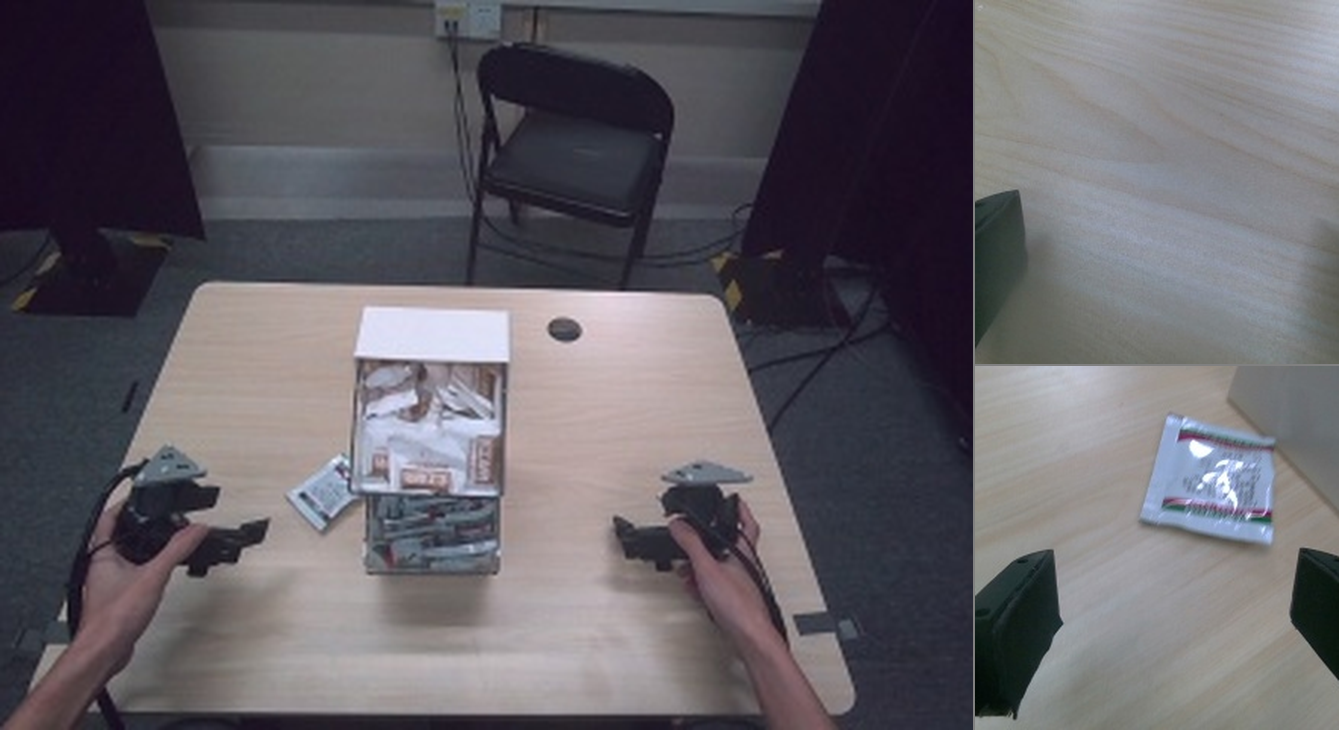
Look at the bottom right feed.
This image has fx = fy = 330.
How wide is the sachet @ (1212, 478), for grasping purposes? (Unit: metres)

approx. 0.069 metres

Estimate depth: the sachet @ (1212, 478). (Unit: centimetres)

approx. 18.7 centimetres

